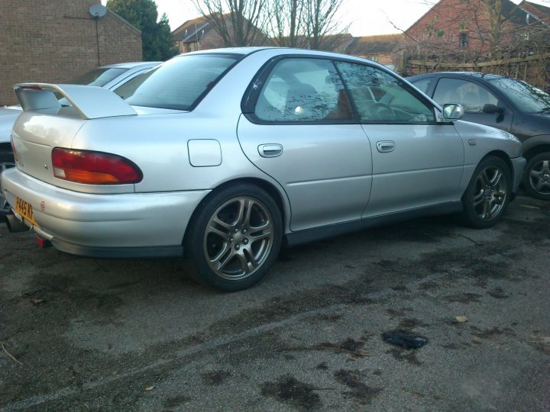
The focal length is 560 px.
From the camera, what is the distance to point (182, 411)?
2.47 metres

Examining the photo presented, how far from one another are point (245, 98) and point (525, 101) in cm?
505

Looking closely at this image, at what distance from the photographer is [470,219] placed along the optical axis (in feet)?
18.0

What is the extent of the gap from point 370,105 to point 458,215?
1.73 metres

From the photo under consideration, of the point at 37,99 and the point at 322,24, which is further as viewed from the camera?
the point at 322,24

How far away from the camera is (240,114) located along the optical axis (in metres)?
3.69

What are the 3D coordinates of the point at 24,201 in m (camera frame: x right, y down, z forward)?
(-1.64, -0.03, 3.63)

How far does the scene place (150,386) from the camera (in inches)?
105

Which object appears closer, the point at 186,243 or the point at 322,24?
the point at 186,243

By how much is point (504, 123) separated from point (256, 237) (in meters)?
4.74

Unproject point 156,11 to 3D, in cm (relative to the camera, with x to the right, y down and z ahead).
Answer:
(-668, -1097, 3128)

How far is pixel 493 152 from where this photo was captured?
5.53 meters

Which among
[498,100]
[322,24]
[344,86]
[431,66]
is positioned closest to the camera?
[344,86]

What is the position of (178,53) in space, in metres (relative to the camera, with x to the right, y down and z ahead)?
(-6.06, -9.61, 34.91)

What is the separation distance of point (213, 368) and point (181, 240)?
909 millimetres

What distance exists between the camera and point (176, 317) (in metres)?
3.44

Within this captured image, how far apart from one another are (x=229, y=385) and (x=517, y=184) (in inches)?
171

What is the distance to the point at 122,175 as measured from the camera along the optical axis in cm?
318

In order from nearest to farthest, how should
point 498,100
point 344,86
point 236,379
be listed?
point 236,379 < point 344,86 < point 498,100

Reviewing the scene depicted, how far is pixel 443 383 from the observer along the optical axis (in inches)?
107

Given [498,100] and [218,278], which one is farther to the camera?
[498,100]

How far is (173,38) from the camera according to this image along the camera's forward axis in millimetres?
32562

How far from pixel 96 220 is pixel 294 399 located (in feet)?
4.88
